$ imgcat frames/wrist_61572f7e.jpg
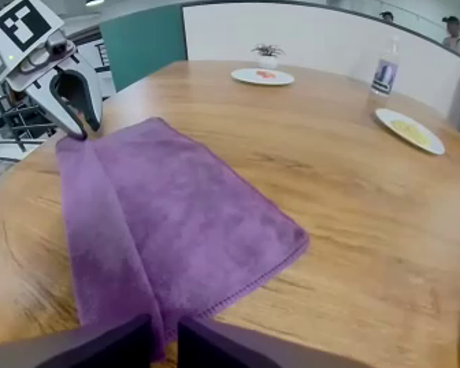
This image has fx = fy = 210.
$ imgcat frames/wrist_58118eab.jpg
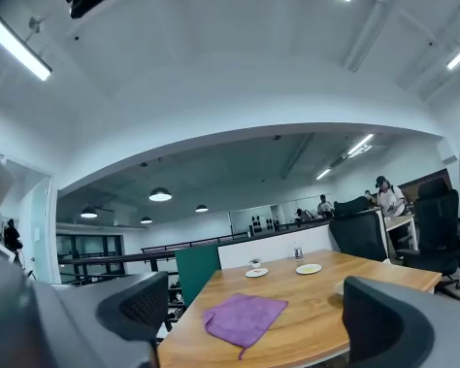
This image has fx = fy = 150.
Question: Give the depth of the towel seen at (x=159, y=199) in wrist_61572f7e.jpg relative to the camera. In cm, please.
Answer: The z-distance from the camera to the towel seen at (x=159, y=199) in wrist_61572f7e.jpg is 18.5 cm.

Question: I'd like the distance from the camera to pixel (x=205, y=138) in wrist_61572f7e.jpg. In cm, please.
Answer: The distance from the camera to pixel (x=205, y=138) in wrist_61572f7e.jpg is 28.0 cm.

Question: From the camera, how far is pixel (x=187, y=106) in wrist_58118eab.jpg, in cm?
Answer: Measured from the camera, pixel (x=187, y=106) in wrist_58118eab.jpg is 183.5 cm away.

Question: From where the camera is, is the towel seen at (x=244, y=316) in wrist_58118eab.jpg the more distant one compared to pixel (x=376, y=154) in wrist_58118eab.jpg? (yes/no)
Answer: No

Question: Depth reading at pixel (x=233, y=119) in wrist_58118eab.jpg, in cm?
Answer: The distance from the camera to pixel (x=233, y=119) in wrist_58118eab.jpg is 168.9 cm.

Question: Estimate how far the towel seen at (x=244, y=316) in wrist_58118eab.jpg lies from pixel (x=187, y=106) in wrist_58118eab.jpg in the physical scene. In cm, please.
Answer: A straight line from pixel (x=187, y=106) in wrist_58118eab.jpg to the towel seen at (x=244, y=316) in wrist_58118eab.jpg would be 215.2 cm long.

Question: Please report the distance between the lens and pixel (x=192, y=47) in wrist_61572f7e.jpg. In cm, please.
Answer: Measured from the camera, pixel (x=192, y=47) in wrist_61572f7e.jpg is 73.1 cm away.

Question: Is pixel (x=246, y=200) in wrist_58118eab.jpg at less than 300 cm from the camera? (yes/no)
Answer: No

